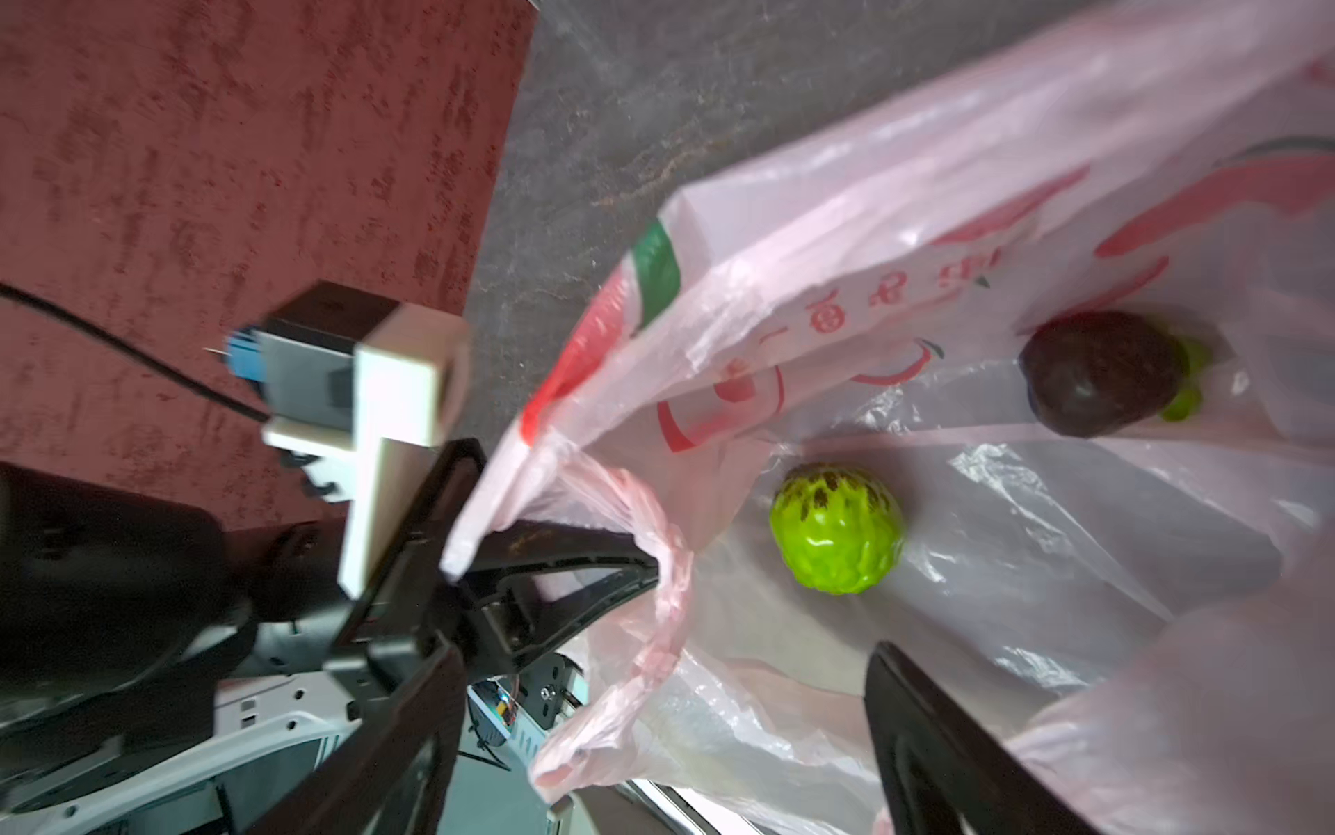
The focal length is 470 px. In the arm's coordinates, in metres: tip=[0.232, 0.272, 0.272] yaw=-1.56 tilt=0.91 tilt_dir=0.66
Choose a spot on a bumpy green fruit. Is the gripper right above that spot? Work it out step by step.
Bumpy green fruit: pixel (838, 538)
Where the gripper would land: (896, 568)
Error right in the image ~ -0.021 m
Error up in the image ~ 0.016 m
Image right, in the arm's axes = (cos(yaw), sin(yaw)) = (cos(-1.56), sin(-1.56)) = (0.011, -1.000)
Image up, in the arm's axes = (-sin(yaw), cos(yaw)) = (1.000, 0.011)
Move = error right * image right + error up * image up = -0.021 * (0.011, -1.000) + 0.016 * (1.000, 0.011) = (0.016, 0.021) m
New position = tip + move = (0.232, 0.272) + (0.016, 0.021) = (0.248, 0.293) m
Length of the move = sqrt(0.016**2 + 0.021**2) = 0.026 m
Lined up (within 0.02 m)? 0.026 >= 0.02, so no
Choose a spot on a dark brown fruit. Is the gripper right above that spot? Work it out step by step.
Dark brown fruit: pixel (1101, 373)
Where the gripper would land: (896, 568)
Error right in the image ~ 0.099 m
Error up in the image ~ 0.087 m
Image right, in the arm's axes = (cos(yaw), sin(yaw)) = (cos(-1.56), sin(-1.56)) = (0.011, -1.000)
Image up, in the arm's axes = (-sin(yaw), cos(yaw)) = (1.000, 0.011)
Move = error right * image right + error up * image up = 0.099 * (0.011, -1.000) + 0.087 * (1.000, 0.011) = (0.088, -0.098) m
New position = tip + move = (0.232, 0.272) + (0.088, -0.098) = (0.320, 0.174) m
Length of the move = sqrt(0.088**2 + (-0.098)**2) = 0.132 m
Lined up (within 0.02 m)? 0.132 >= 0.02, so no
